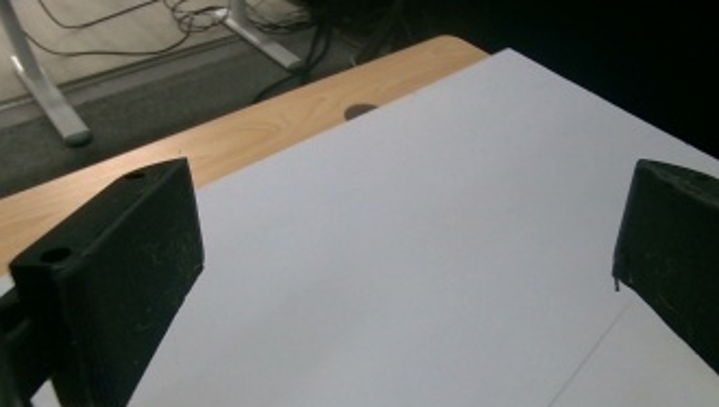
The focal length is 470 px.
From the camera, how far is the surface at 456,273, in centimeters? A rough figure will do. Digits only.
36
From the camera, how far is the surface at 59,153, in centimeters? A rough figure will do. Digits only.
138
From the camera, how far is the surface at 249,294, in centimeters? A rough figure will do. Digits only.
33
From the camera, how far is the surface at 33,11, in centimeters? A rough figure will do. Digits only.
195
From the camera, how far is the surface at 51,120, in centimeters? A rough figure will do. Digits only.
145
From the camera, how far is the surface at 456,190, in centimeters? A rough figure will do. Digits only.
43
